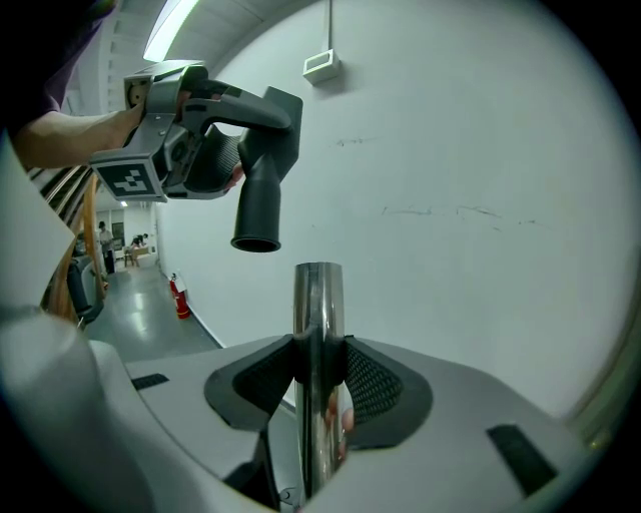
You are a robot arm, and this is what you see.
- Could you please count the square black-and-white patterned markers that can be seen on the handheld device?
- One marker
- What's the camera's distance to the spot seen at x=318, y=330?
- 9.5 centimeters
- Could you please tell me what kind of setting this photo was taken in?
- Indoors, beside a white wall
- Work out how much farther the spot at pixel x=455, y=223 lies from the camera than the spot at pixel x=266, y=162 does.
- 8.9 centimeters
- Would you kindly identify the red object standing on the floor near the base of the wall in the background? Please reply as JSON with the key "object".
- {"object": "fire extinguisher"}
